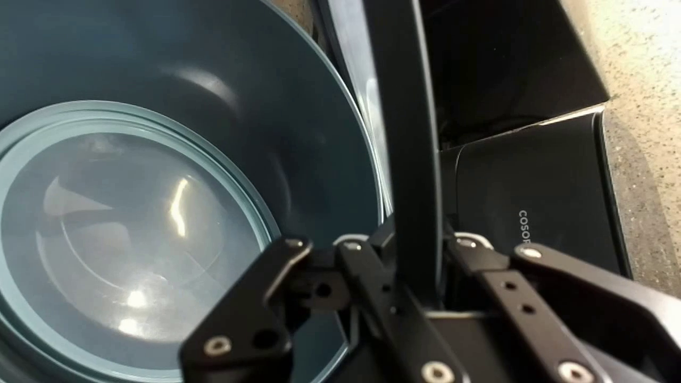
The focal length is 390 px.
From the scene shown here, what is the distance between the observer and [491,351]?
8.5 cm

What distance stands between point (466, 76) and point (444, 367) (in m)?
0.520

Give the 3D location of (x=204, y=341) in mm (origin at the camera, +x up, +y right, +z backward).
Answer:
(-33, -30, -85)

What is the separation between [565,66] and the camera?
1.591ft

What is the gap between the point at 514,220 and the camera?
359 millimetres

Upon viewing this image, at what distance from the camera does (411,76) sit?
8.9 cm

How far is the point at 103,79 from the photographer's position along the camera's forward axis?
0.251 m

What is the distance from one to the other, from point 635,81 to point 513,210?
387 millimetres

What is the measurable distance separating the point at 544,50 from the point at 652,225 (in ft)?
0.909

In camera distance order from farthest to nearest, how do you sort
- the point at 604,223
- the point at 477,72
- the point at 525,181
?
1. the point at 477,72
2. the point at 525,181
3. the point at 604,223

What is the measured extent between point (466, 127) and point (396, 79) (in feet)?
2.026

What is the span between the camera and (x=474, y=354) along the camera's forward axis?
0.274ft

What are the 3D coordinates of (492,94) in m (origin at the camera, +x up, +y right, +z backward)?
(0.142, 0.216, -0.565)

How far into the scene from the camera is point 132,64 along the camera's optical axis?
257 mm

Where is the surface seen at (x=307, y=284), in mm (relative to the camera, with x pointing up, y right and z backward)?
(-25, -10, -108)

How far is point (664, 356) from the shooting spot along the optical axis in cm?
8.8

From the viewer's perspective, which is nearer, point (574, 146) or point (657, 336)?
point (657, 336)

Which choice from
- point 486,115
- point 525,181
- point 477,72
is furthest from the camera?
point 486,115

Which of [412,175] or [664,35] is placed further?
[664,35]

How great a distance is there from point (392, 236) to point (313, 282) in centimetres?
3.6

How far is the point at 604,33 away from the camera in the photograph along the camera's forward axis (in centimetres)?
61.9

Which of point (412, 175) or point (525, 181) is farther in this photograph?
point (525, 181)
